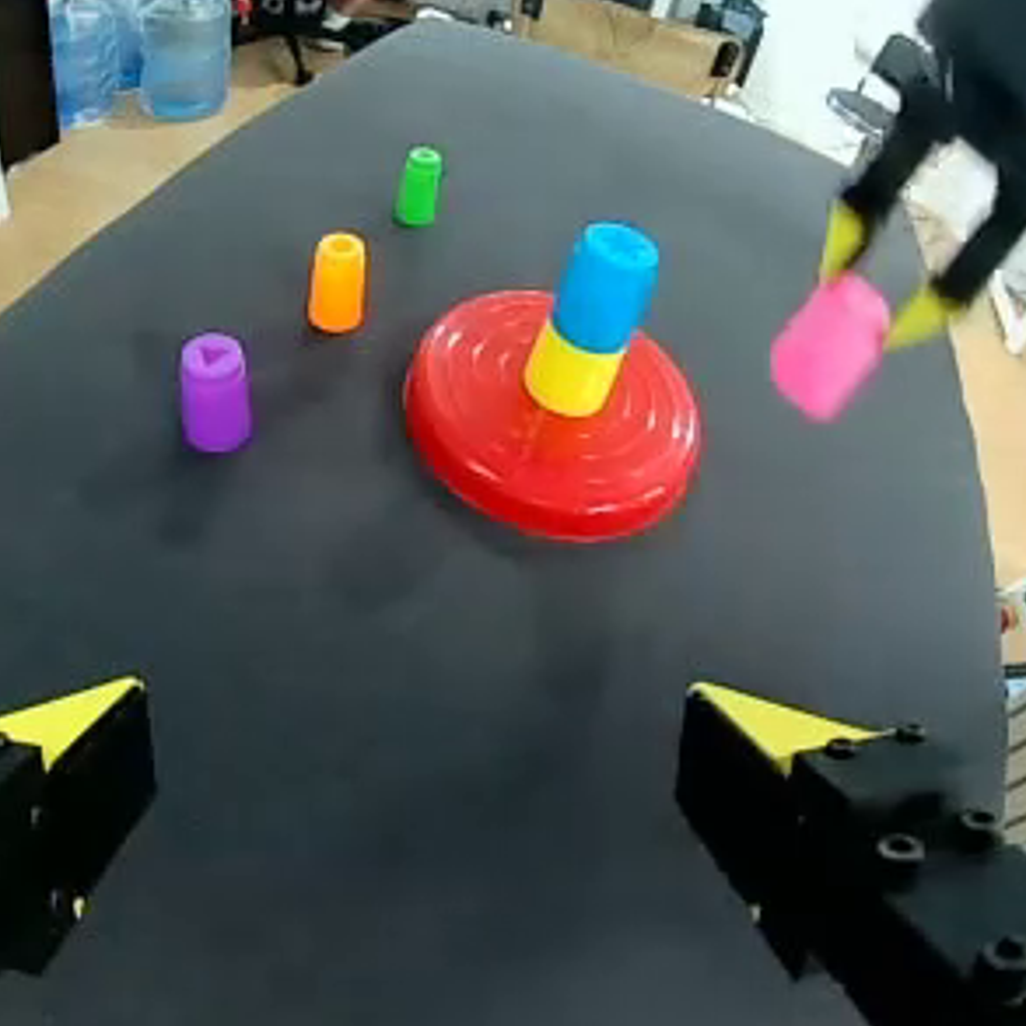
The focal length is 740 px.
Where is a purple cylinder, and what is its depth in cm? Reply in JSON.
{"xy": [211, 376], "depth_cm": 34.2}
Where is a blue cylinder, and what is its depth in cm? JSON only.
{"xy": [607, 285], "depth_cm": 33.4}
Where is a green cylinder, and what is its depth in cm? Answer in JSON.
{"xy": [421, 173], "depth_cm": 50.5}
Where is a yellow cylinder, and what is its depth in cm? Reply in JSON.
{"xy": [569, 376], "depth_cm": 37.7}
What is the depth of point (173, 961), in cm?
21.3
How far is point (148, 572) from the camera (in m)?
0.323
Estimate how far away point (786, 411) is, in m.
0.465
